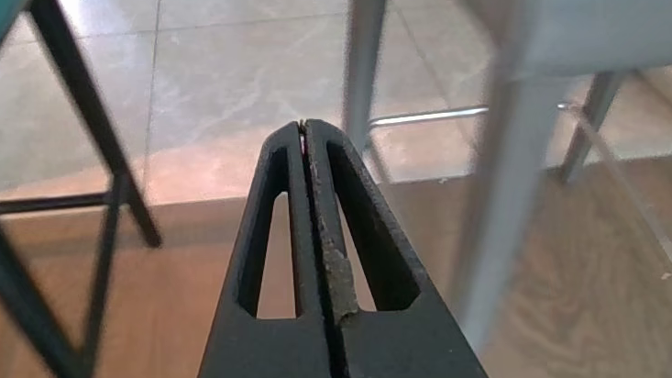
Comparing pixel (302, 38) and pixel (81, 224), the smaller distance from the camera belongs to pixel (81, 224).
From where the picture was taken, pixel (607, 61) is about 0.379m away.
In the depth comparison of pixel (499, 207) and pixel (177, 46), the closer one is pixel (499, 207).
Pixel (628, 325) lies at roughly 0.898m from the camera.
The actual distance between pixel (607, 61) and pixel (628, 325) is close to 0.634m.
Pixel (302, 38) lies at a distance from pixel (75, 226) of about 0.696m.
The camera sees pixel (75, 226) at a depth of 0.965m.
